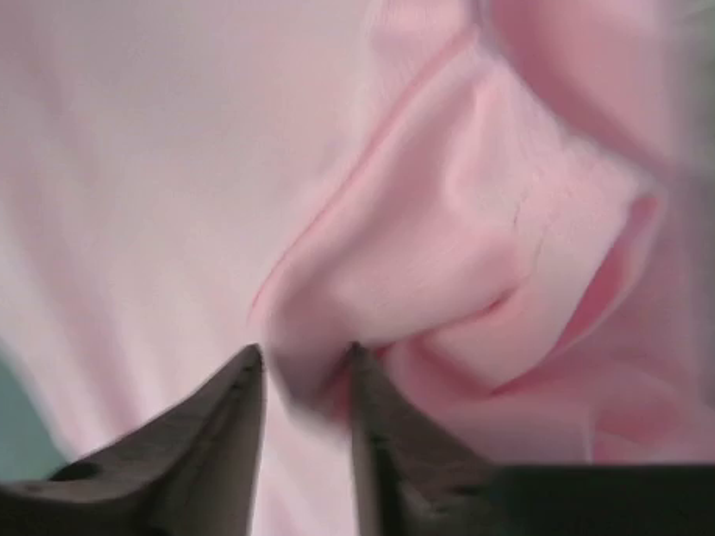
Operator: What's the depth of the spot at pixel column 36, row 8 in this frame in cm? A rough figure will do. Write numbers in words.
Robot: twenty-five centimetres
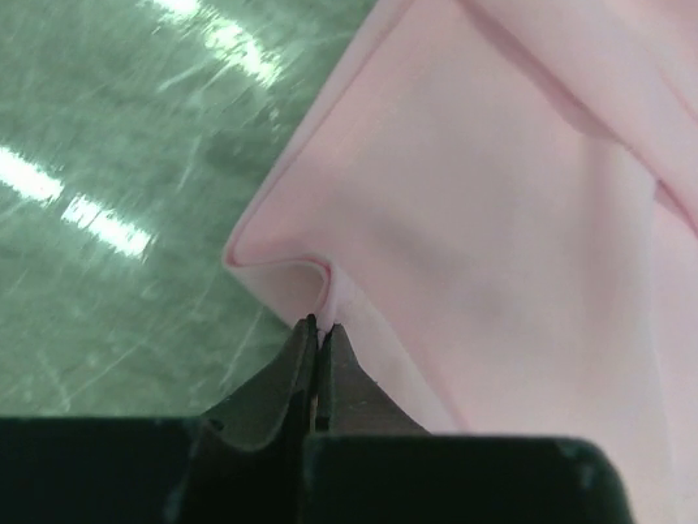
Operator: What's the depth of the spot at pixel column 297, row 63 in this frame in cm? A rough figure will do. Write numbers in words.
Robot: eighteen centimetres
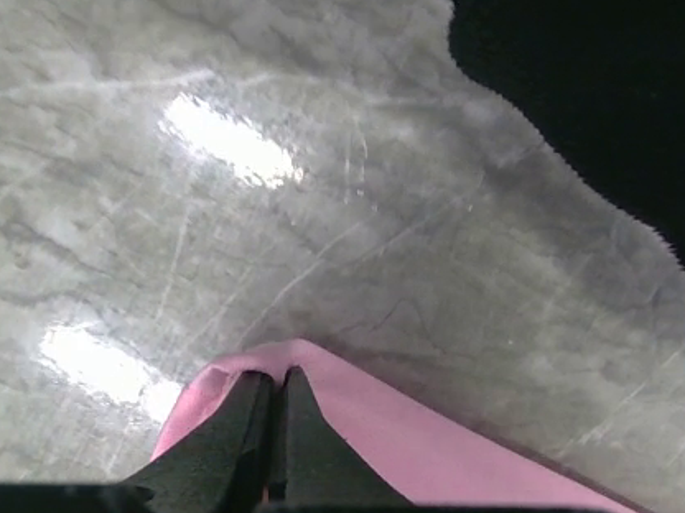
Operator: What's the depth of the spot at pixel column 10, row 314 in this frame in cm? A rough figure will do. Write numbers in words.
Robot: eighteen centimetres
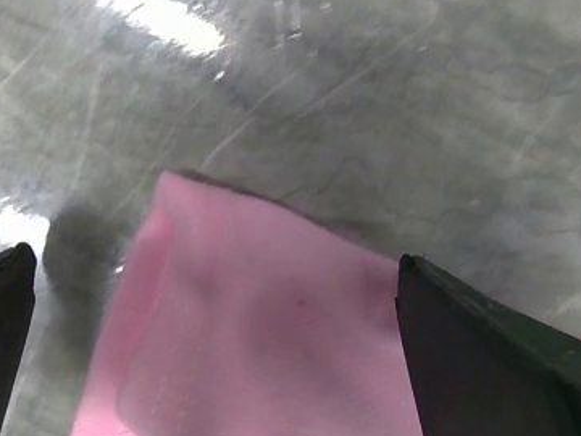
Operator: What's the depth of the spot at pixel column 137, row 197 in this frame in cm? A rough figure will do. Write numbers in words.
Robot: fifteen centimetres
